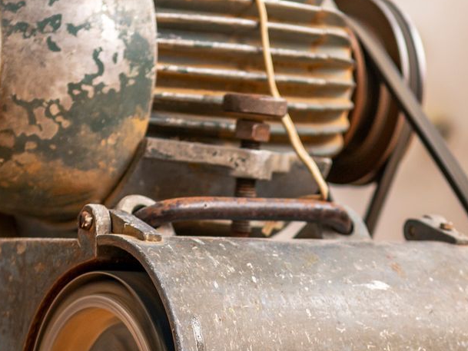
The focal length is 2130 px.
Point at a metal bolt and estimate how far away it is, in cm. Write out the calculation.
Location: (250, 138)
Endpoints: (241, 236), (256, 94)
Size in the image = sqrt((256 - 241)**2 + (236 - 94)**2) = 143 px
Physical size ~ 8.1 cm
Depth = focal length * physical size / size in the image = 2130 * 8.1 / 143 = 120.7 cm
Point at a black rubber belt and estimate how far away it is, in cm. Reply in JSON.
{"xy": [433, 143], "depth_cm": 130.0}
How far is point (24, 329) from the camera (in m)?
1.193
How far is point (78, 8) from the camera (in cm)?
116.4
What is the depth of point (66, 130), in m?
1.182
